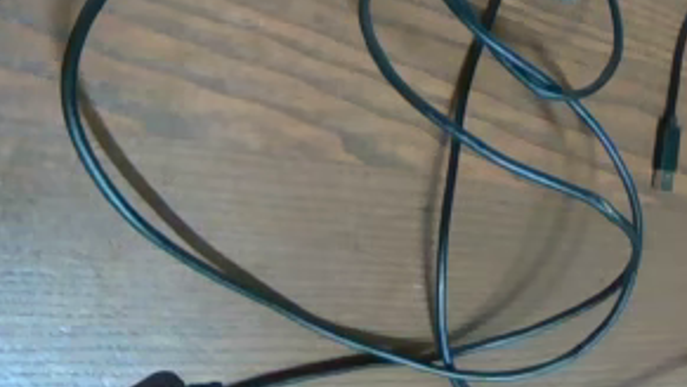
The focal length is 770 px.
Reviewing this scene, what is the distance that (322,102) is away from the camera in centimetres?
33.0

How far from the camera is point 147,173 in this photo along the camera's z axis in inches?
11.95

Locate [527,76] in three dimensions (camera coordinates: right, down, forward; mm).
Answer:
(90, -57, 364)

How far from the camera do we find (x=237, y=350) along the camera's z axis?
1.076 ft

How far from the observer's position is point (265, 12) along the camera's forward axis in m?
0.315

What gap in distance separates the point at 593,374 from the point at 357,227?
0.583ft

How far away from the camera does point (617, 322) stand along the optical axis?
1.396ft

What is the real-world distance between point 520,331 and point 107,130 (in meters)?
0.220

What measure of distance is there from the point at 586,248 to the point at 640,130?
3.00 inches

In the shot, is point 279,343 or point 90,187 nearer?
point 90,187

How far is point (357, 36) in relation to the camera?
0.334 meters

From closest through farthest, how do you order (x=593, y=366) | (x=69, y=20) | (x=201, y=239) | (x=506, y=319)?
(x=69, y=20) < (x=201, y=239) < (x=506, y=319) < (x=593, y=366)

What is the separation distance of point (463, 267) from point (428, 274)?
20 mm

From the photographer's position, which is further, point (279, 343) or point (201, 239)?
point (279, 343)

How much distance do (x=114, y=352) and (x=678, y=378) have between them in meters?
0.332

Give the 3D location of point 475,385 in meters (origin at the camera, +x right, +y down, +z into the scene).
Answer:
(0.067, 0.097, 0.386)

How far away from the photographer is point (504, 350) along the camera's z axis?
39.1 cm

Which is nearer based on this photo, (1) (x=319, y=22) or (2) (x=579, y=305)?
(1) (x=319, y=22)

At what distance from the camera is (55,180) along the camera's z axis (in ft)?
0.953

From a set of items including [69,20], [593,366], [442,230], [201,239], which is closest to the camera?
[69,20]

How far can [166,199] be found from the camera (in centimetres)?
30.8

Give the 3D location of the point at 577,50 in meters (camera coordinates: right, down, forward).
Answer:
(0.123, -0.076, 0.390)

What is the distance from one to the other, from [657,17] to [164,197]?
0.286m
